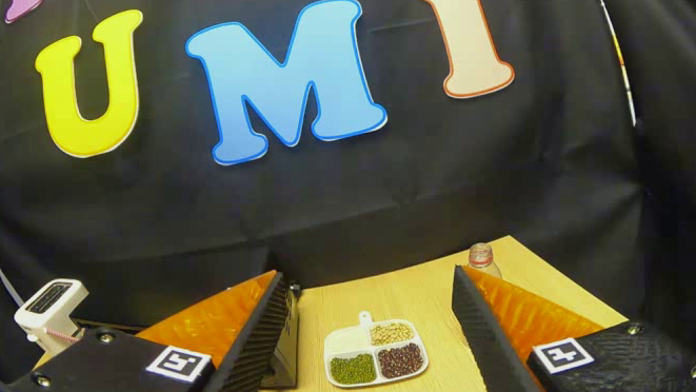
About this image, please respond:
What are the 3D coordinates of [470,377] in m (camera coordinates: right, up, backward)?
(0.167, -0.310, -0.401)

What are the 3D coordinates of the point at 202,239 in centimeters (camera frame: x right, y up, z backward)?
(-30.5, -11.6, -66.7)

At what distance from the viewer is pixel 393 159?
66.1 centimetres

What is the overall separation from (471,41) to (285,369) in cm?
75.4

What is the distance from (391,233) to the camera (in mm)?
711

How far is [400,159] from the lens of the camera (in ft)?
2.17

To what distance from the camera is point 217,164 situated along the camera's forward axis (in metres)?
0.62

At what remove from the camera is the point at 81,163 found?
55.8cm

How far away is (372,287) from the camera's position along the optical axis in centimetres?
70.0

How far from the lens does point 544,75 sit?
0.63 m

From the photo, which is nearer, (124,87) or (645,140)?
(124,87)

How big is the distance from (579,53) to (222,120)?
2.725 ft

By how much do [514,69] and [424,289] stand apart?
565 millimetres

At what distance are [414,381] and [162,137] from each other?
655mm

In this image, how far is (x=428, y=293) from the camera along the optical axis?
2.078 feet

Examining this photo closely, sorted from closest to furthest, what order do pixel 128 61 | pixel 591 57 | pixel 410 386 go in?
1. pixel 410 386
2. pixel 128 61
3. pixel 591 57

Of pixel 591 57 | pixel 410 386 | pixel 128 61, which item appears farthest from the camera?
pixel 591 57

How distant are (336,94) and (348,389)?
1.901ft

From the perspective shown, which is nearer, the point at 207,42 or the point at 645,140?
the point at 207,42

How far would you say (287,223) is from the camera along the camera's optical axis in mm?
679

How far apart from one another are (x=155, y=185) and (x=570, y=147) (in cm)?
93.4

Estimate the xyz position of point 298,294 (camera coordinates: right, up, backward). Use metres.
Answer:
(-0.108, -0.248, -0.708)

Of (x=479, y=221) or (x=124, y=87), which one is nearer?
(x=124, y=87)
